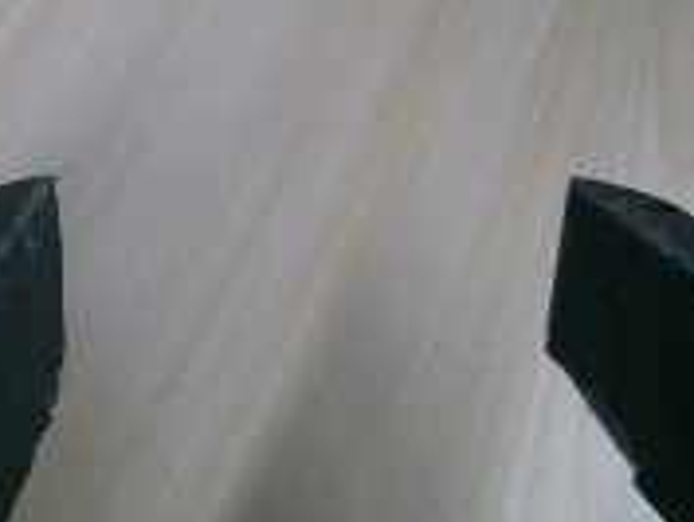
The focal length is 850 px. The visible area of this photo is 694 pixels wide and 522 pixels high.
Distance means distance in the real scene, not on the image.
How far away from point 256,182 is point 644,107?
0.092 meters

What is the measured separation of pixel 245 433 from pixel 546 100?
104mm

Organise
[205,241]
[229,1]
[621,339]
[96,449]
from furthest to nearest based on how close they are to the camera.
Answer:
[229,1] → [205,241] → [96,449] → [621,339]

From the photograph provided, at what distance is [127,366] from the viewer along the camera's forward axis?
166 mm

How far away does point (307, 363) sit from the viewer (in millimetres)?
170

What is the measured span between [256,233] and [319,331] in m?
0.025

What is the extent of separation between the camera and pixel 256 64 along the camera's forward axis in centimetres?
19.9

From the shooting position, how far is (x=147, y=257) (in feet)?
0.577

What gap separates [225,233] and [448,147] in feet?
0.178

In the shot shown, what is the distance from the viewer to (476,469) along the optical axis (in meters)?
0.165

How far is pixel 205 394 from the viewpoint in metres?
0.165

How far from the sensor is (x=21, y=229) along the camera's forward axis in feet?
0.278

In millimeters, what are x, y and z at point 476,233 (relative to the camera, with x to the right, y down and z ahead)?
(27, -6, 185)

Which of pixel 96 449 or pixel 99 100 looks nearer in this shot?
pixel 96 449

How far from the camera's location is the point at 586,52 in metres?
0.209

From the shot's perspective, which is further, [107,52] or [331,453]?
[107,52]

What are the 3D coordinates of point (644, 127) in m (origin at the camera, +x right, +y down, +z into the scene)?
(0.067, -0.031, 0.201)

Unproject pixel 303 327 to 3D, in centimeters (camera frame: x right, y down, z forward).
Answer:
(-0.9, 1.3, 17.3)

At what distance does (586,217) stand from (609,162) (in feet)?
0.335

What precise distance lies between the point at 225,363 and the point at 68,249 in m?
0.042

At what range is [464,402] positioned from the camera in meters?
0.170

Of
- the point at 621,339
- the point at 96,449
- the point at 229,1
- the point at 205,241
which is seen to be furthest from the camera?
the point at 229,1
